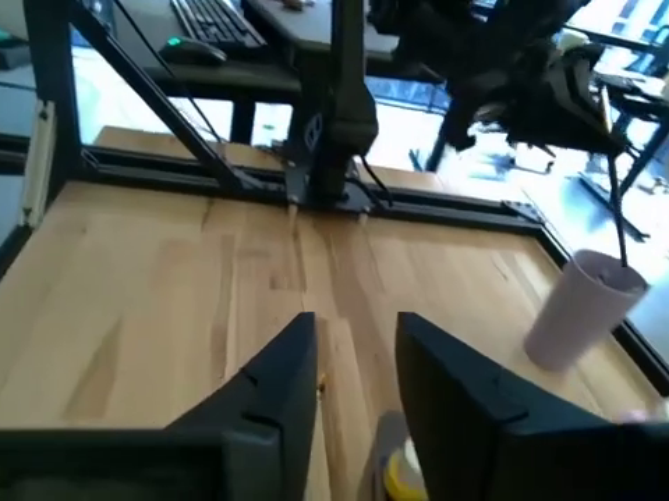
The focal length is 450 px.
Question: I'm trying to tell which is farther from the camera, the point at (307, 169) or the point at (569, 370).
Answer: the point at (307, 169)

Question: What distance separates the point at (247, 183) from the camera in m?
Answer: 0.642 meters

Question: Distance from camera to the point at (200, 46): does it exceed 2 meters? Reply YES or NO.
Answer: NO

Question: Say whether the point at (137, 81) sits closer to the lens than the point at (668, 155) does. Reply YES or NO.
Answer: YES

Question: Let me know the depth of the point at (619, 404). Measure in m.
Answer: 0.501 meters

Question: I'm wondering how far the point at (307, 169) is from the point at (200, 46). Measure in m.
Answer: 0.377 meters

